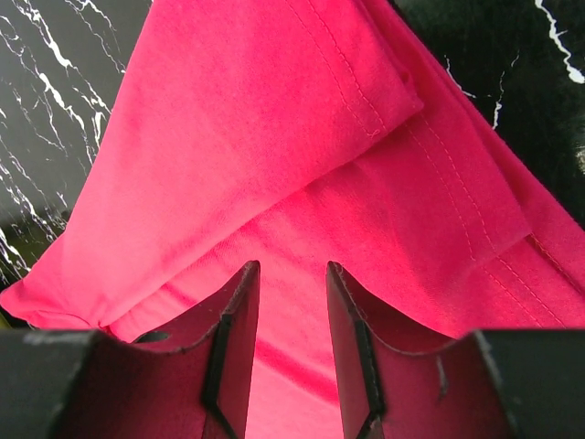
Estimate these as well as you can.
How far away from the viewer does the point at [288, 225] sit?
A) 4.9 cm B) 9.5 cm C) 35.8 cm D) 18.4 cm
D)
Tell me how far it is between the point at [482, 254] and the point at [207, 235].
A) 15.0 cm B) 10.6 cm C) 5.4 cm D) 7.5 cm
A)
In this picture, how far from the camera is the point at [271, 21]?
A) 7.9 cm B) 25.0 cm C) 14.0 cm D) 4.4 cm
C)
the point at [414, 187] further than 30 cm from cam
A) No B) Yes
A)
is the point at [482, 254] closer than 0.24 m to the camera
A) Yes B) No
A)
